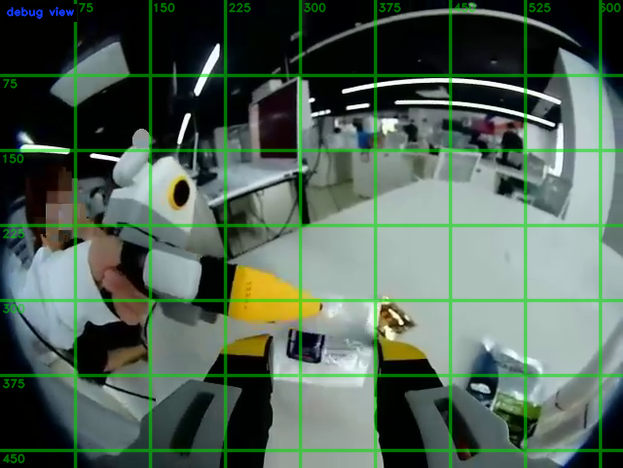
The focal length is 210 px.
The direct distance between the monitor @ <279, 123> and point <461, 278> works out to 55.6cm.
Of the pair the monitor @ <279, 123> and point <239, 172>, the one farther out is point <239, 172>.
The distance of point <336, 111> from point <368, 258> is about 454.9cm.
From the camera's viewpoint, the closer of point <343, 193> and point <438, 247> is point <438, 247>.
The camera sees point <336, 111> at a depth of 385.0cm.
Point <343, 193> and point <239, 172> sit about 251.1cm from each other.
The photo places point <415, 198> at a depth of 64.0cm.
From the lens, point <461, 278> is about 27.8cm away.
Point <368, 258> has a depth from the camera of 36.0cm.
